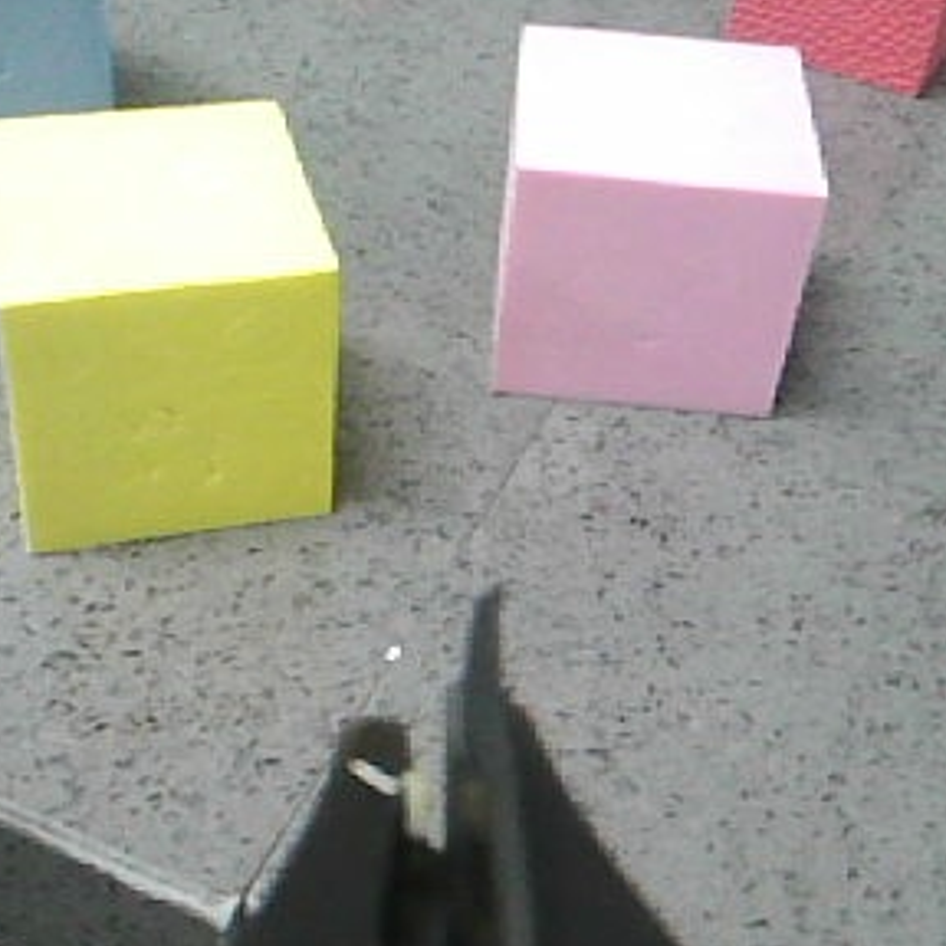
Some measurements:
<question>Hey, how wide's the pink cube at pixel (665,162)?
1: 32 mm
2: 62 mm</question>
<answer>2</answer>
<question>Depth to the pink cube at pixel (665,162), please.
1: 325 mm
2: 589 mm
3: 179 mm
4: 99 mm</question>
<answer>1</answer>
